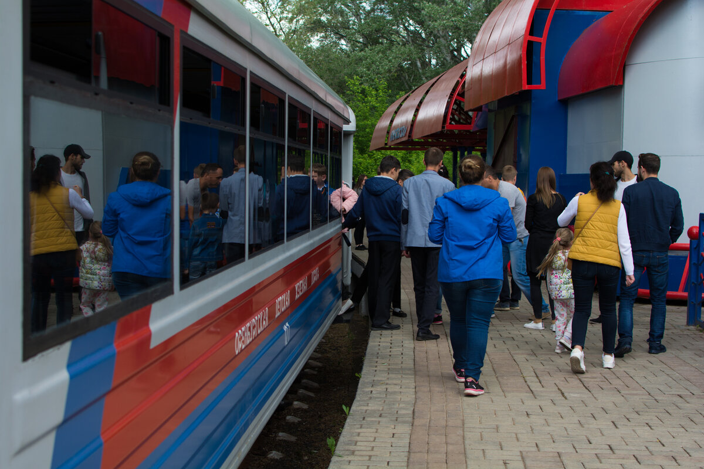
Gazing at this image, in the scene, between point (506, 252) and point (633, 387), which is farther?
point (506, 252)

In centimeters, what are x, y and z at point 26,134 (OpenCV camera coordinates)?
(-80, -24, 182)

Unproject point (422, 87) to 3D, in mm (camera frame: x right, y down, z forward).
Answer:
(2053, -4304, 21750)

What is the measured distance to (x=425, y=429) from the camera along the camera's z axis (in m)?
4.67

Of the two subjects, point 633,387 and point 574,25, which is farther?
point 574,25

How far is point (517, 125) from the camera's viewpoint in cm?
1260

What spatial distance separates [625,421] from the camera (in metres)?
4.83

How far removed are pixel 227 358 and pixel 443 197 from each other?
8.05 ft

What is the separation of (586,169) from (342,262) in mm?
4159

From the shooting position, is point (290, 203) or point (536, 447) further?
point (290, 203)

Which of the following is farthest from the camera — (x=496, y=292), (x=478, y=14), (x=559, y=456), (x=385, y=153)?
(x=478, y=14)

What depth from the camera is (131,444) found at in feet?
7.87

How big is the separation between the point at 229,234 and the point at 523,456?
2.07 metres

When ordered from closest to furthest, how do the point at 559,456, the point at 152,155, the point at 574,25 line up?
the point at 152,155, the point at 559,456, the point at 574,25

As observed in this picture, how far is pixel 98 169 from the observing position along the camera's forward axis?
226 centimetres

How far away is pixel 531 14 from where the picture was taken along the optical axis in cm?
1081

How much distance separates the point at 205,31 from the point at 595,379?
4230 mm

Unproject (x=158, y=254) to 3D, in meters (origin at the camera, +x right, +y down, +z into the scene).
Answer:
(-0.72, 0.07, 2.75)

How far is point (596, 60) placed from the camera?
10000mm

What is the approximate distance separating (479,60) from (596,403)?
940 cm

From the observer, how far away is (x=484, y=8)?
38.2m

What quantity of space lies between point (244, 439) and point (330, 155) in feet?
14.0

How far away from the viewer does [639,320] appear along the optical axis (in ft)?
27.6
